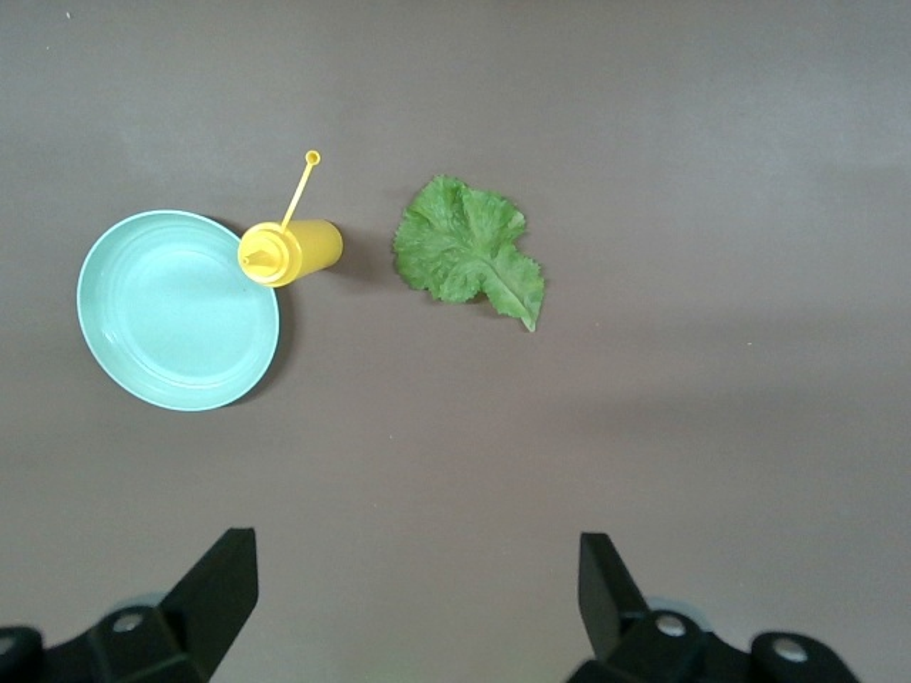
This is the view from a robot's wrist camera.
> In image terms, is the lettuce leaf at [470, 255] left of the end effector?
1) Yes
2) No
2
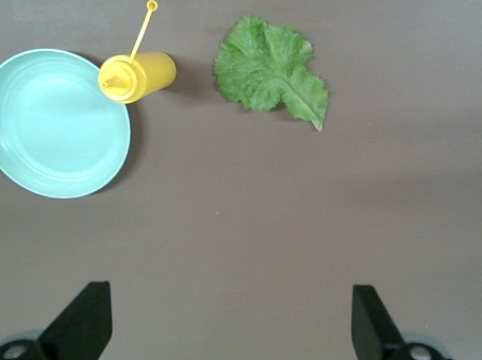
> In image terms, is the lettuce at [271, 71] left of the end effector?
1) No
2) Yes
1
